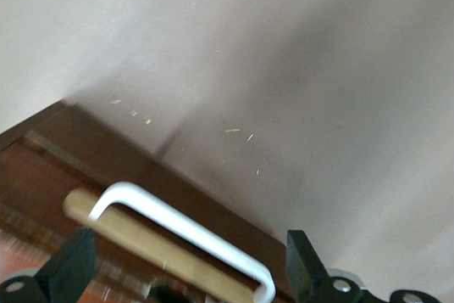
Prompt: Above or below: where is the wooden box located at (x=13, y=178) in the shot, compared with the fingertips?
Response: above

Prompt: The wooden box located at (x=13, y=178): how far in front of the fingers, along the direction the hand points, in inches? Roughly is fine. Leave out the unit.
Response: 2

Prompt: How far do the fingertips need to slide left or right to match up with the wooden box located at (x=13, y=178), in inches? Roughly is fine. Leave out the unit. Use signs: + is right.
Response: -5

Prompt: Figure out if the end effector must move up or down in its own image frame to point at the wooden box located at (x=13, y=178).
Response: up

